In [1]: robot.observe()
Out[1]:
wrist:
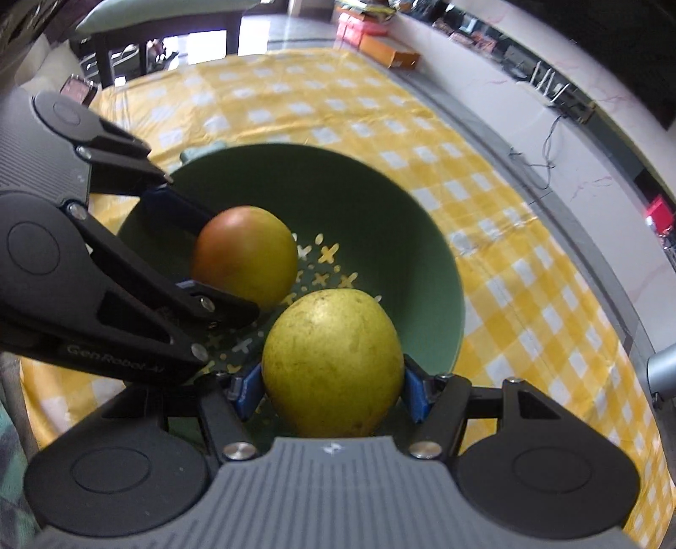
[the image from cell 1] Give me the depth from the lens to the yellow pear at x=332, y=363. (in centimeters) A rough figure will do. ~10 centimeters
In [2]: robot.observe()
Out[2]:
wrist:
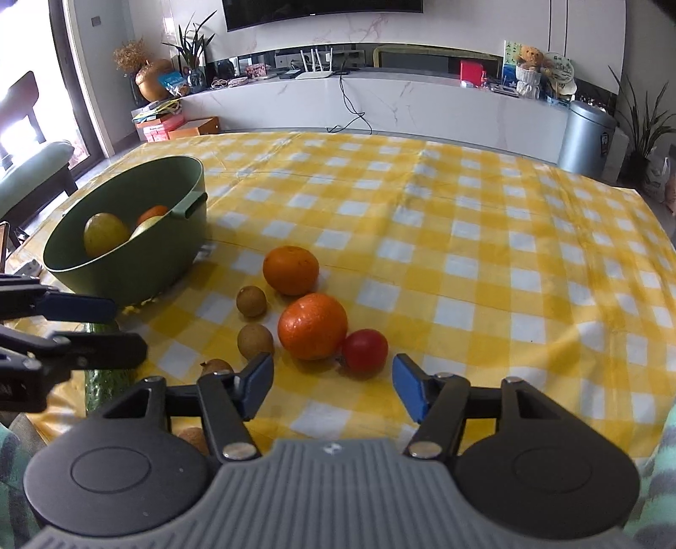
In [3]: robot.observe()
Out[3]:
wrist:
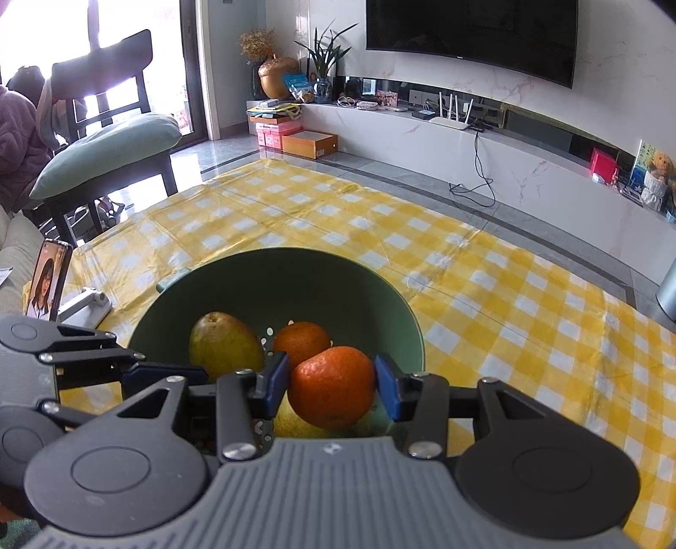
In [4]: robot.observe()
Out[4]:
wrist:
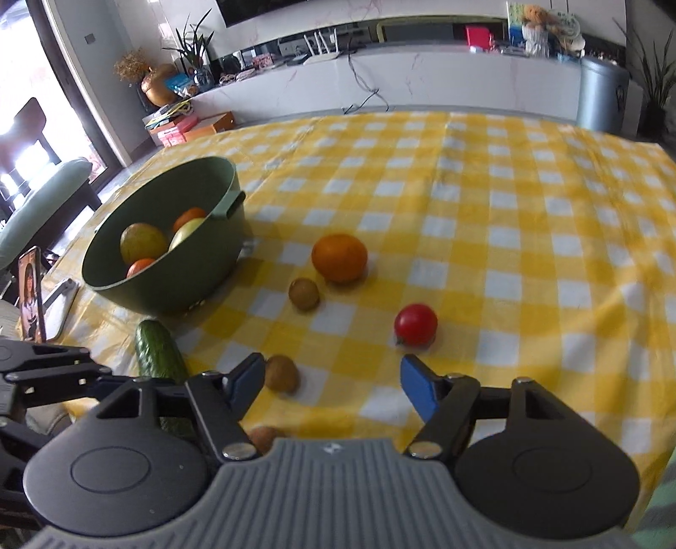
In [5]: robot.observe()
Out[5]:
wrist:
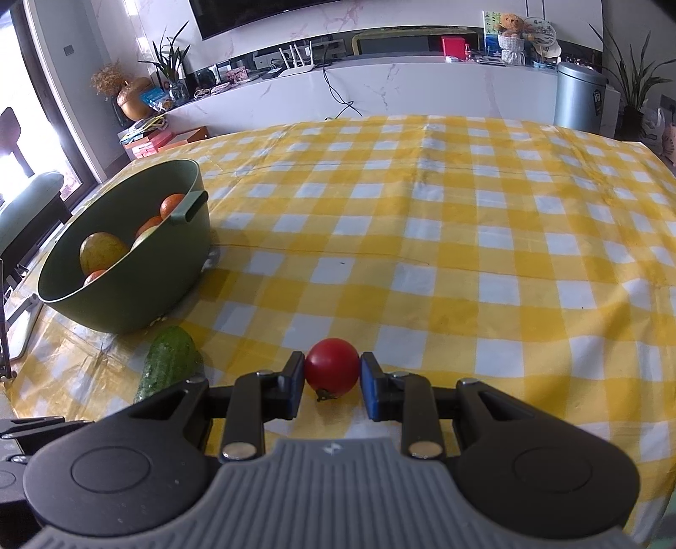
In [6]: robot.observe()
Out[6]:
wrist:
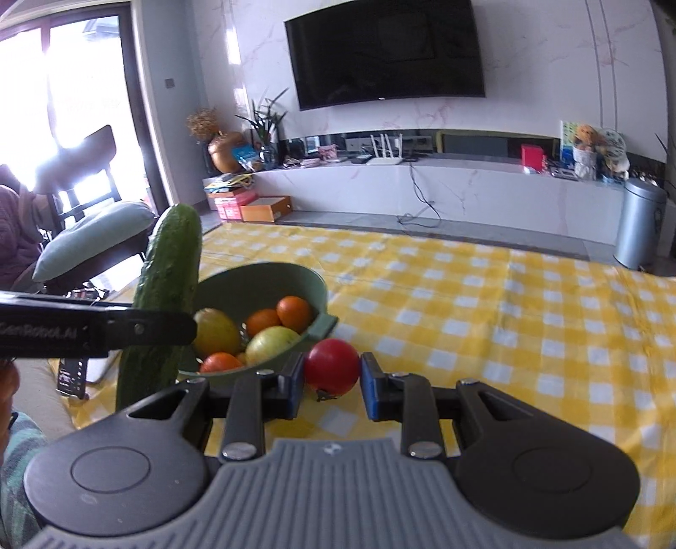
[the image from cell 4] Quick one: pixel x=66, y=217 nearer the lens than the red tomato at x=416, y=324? no
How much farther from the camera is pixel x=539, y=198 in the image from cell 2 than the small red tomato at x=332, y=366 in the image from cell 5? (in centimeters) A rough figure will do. 20 centimeters
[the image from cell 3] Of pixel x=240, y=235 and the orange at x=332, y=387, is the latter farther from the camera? no
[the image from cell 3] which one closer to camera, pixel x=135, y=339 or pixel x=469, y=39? pixel x=135, y=339
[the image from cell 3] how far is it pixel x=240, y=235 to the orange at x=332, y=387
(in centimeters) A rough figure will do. ~35 centimeters
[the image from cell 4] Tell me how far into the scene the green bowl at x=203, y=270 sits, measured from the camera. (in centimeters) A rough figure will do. ~25 centimeters
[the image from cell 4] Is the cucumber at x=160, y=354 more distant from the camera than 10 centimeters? yes
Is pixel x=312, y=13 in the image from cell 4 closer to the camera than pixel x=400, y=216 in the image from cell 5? no
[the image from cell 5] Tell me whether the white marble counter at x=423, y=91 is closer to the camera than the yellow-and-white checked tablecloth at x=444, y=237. no
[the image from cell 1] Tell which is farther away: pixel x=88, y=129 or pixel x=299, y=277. pixel x=299, y=277
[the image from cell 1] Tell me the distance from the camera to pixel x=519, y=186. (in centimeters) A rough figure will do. ~115 centimeters
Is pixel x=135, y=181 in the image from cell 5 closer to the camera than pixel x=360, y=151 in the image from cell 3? yes
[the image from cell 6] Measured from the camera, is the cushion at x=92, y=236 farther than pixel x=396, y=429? yes
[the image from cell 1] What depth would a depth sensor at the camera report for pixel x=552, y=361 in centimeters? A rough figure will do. ~26 centimeters
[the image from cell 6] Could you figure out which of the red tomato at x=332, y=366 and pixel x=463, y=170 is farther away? pixel x=463, y=170
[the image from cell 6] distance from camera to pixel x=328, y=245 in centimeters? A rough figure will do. ~61 centimeters
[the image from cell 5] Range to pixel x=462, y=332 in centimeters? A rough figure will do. ~19 centimeters
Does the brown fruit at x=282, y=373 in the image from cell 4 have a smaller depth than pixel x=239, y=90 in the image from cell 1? yes
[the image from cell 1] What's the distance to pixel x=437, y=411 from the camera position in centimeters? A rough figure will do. ~7 centimeters
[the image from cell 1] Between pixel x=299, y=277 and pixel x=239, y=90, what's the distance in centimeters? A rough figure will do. ~30 centimeters
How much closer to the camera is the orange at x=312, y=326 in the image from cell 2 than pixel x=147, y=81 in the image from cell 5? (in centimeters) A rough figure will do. 149 centimeters
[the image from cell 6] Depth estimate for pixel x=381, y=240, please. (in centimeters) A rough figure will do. ~59 centimeters
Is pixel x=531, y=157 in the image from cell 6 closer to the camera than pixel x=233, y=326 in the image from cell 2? no
